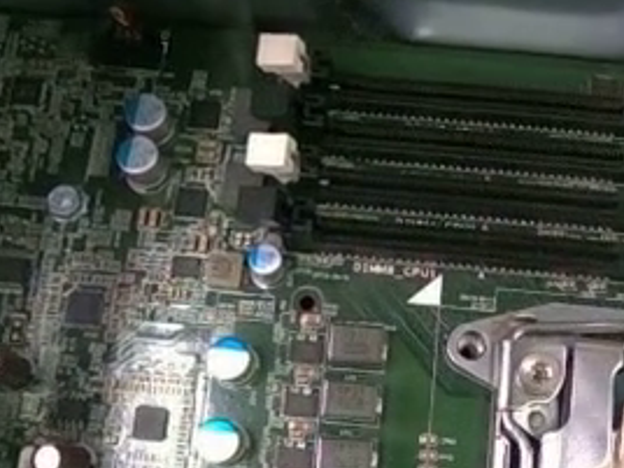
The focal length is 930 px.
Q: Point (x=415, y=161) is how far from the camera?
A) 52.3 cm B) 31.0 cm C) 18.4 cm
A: C
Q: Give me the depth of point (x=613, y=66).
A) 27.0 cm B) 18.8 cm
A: B
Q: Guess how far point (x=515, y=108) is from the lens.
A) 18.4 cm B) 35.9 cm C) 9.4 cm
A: A
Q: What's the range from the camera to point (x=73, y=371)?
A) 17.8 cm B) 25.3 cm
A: A
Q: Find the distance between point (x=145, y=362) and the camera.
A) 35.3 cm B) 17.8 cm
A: B
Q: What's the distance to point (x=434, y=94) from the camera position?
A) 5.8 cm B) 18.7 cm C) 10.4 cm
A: B
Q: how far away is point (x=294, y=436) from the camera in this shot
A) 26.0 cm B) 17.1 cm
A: B
